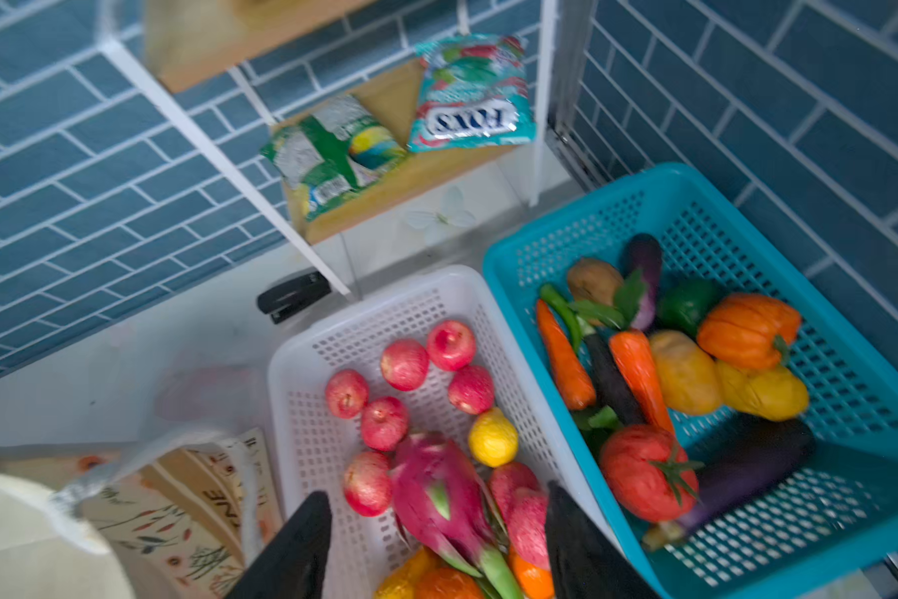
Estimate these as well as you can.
1. Left or right: where is the dragon fruit relative to the jaws?
right
2. is the red apple at column 452, row 342 more right than the gripper fingers
Yes.
3. Measure the sideways offset of the shelf rack at column 202, row 36 from the jaws. Answer in centimetres. Round it.
15 to the left
4. Which horizontal and vertical shift centers the end effector on the teal basket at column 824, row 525 (centimetres)? Round it.
32 to the right / 18 down
